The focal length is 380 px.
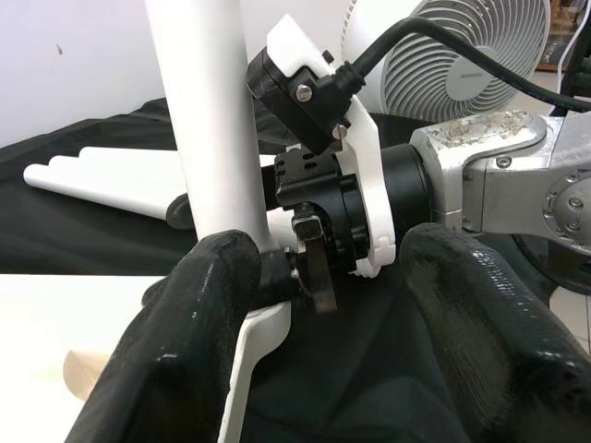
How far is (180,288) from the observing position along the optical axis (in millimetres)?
67

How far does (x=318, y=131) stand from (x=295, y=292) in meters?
0.070

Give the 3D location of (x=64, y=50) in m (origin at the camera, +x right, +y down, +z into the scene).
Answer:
(-0.290, -0.213, 0.465)

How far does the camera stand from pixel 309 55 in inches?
5.26

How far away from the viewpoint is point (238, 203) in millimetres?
167

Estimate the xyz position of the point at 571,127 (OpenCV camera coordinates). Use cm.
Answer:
(11.8, -4.0, 16.1)

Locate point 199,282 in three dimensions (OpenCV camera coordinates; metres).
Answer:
(-0.018, 0.011, 0.068)

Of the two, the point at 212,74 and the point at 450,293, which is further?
the point at 212,74

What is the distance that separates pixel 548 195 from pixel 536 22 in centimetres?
39.3

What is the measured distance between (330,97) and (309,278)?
0.070 meters

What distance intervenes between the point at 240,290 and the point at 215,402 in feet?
0.085

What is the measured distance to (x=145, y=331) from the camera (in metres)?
0.060

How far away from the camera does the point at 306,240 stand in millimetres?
157

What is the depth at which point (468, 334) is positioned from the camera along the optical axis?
0.067m

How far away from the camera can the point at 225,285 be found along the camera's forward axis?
7.4cm

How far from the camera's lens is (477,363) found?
6.5 cm

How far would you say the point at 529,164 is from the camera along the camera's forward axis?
0.157 metres

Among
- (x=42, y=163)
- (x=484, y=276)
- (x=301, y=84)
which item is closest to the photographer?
(x=484, y=276)

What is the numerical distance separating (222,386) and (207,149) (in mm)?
113

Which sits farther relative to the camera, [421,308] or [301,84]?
[301,84]

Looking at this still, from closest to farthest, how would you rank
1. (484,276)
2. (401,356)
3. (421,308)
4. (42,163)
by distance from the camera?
(484,276)
(421,308)
(401,356)
(42,163)
